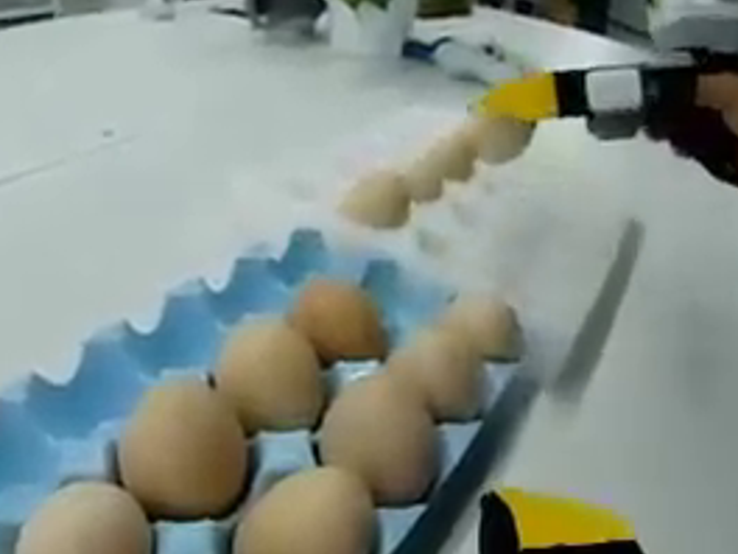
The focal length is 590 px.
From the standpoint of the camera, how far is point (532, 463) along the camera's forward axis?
10.32 inches

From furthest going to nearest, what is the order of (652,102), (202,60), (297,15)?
(297,15) → (202,60) → (652,102)

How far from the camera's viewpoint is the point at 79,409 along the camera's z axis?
209 millimetres

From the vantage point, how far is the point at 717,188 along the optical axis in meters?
0.648

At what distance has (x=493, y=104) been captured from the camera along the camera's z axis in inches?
12.83

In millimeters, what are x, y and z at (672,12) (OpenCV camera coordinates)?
(183, -139, 284)

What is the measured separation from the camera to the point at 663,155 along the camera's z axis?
715 millimetres

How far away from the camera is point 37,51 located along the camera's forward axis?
728mm

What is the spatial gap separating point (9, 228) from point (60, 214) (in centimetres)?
3.8

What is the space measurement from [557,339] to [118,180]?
336 millimetres

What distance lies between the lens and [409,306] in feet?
1.006

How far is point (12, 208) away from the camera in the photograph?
365 mm

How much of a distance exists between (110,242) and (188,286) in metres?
0.120

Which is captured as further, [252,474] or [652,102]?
[652,102]

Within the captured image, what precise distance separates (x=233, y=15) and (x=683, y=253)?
0.937m

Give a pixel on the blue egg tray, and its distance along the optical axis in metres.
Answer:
(26, 421), 0.190 metres

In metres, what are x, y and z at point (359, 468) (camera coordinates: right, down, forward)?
(-0.001, 0.062, 0.188)

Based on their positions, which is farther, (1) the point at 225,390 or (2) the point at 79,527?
(1) the point at 225,390
